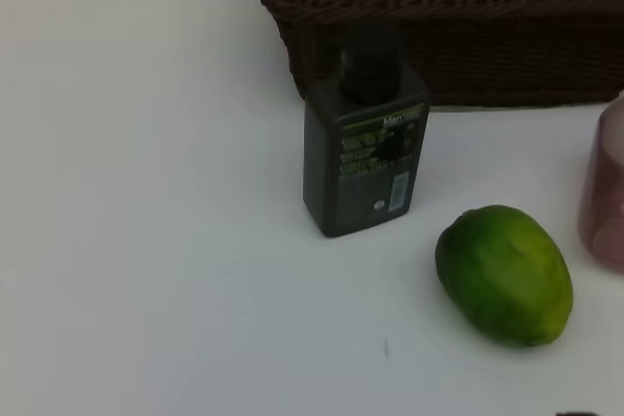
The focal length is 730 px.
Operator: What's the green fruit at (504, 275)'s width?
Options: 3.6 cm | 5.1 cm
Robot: 5.1 cm
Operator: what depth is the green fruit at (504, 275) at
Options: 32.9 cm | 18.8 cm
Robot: 32.9 cm
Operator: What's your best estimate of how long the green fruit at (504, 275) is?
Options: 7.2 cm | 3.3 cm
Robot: 7.2 cm
